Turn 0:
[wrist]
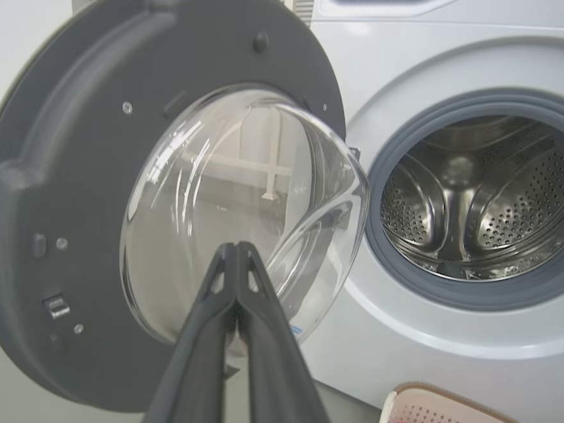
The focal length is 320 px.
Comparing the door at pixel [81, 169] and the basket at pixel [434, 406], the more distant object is the basket.
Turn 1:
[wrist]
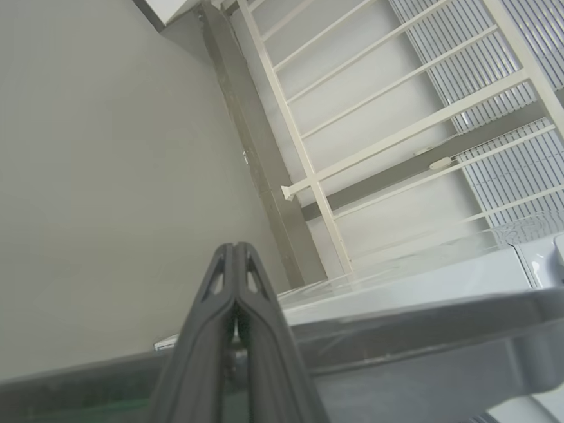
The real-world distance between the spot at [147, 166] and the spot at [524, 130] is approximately 136.3 cm.
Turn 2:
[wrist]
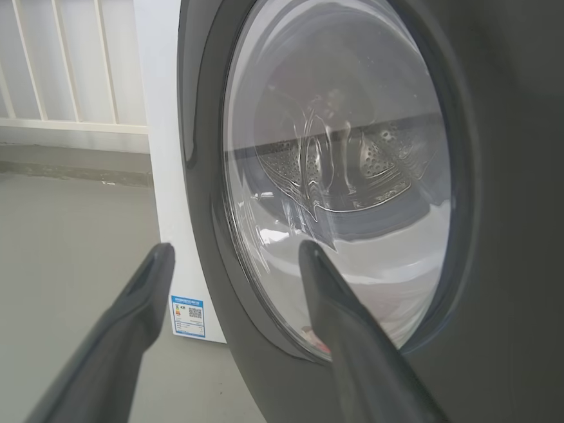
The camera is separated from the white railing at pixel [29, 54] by 136.8 cm.
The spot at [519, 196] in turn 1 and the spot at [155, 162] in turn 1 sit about 132.7 cm from each other.
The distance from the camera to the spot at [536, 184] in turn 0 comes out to 78.2 cm.
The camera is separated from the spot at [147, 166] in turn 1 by 98.9 cm.
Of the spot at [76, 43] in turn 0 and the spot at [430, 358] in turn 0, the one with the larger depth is the spot at [430, 358] in turn 0.
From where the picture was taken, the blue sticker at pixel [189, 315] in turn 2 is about 64.4 cm away.
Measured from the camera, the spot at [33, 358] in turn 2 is 60.0 cm away.
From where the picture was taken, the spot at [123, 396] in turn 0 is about 25.6 cm away.
